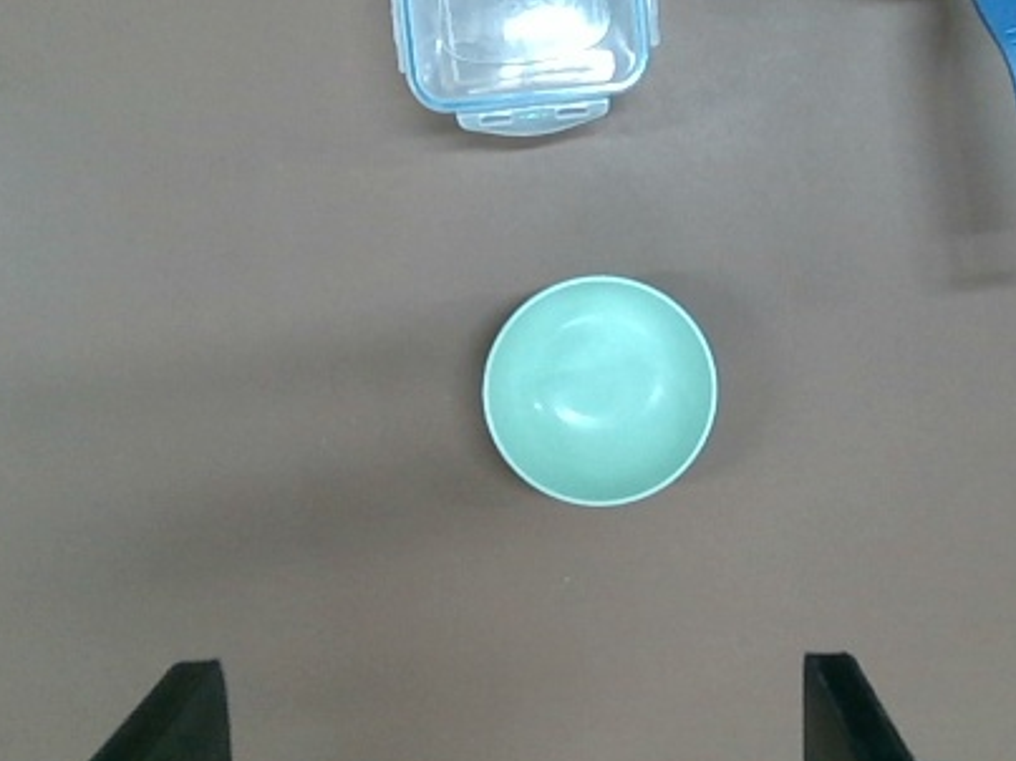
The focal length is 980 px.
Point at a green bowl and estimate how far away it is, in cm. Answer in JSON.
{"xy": [601, 366], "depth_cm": 60.6}
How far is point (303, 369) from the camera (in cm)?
60.6
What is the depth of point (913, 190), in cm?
59.8
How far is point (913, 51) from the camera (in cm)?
58.8
